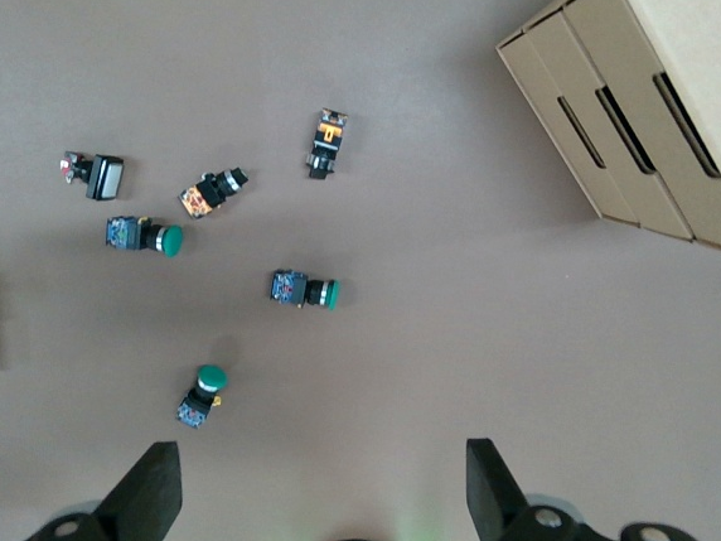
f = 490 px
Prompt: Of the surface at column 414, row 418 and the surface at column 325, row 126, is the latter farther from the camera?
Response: no

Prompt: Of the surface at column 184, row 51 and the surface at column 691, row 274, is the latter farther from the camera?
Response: yes

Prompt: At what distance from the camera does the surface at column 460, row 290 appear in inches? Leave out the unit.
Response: 24.3

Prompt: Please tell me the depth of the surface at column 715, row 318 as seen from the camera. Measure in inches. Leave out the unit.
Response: 25.1

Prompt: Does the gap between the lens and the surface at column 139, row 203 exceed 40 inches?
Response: no

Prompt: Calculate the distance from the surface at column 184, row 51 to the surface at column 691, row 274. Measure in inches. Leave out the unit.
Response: 26.4

